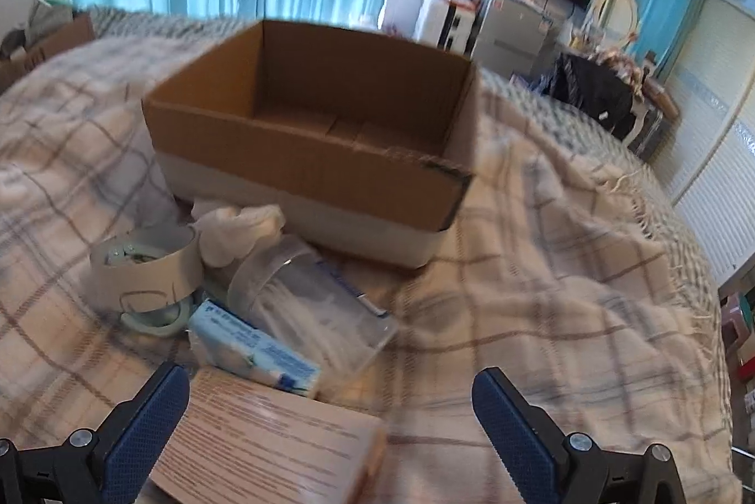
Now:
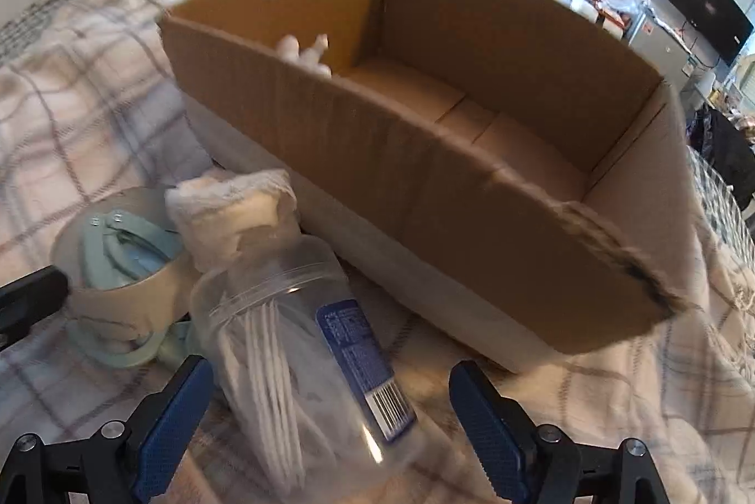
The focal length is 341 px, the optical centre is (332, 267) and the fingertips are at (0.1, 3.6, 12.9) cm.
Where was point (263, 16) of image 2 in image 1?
[196, 90]
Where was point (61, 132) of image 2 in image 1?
[56, 201]
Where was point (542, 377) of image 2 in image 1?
[440, 272]
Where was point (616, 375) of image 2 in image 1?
[495, 256]
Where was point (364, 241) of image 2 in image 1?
[304, 212]
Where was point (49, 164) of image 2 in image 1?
[56, 224]
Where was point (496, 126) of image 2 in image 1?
[364, 131]
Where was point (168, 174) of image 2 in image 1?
[145, 219]
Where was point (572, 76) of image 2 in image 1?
[407, 81]
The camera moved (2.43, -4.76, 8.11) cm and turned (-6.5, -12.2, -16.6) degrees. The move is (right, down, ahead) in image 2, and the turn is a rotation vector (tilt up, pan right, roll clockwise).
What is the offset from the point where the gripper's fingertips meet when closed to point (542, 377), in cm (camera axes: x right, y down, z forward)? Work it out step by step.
Same point in image 1: (440, 272)
Lens distortion: too large to triangulate
Depth ≈ 14.2 cm
Right of the camera ≈ 10.6 cm
Down from the camera ≈ 5.5 cm
From the fingertips = (right, down, depth) - fingertips = (10.6, 5.5, 14.2) - (0.1, 3.6, 12.9) = (10.5, 1.9, 1.3) cm
If I closed now, would that point be between the fingertips? no
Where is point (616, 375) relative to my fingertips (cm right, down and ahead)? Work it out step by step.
Same point in image 1: (495, 256)
Lens distortion: too large to triangulate
Depth ≈ 13.1 cm
Right of the camera ≈ 15.6 cm
Down from the camera ≈ 5.9 cm
From the fingertips = (right, down, depth) - fingertips = (15.6, 5.9, 13.1) - (0.1, 3.6, 12.9) = (15.5, 2.3, 0.2) cm
If I closed now, would that point be between the fingertips? no
